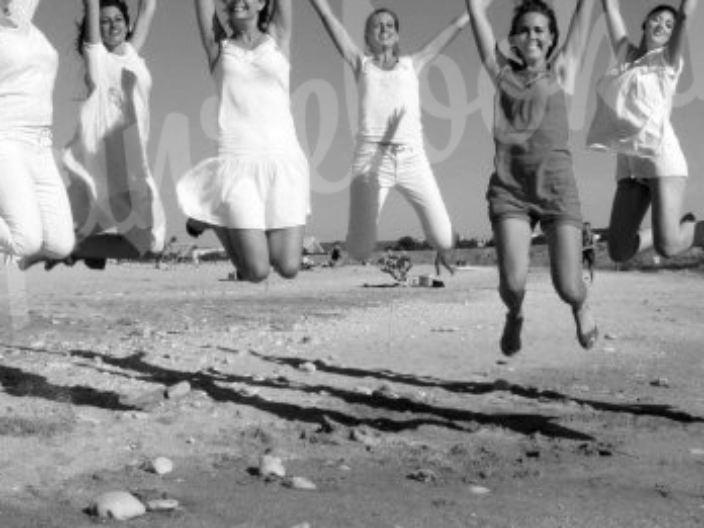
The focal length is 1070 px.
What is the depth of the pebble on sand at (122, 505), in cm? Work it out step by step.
Edge pixels: (93, 506), (146, 506)
Actual span ≈ 34.0 cm
Apparent span = 146 - 93 = 53 px
Distance = focal length * actual span / apparent span = 1070 * 34.0 / 53 = 686.4 cm
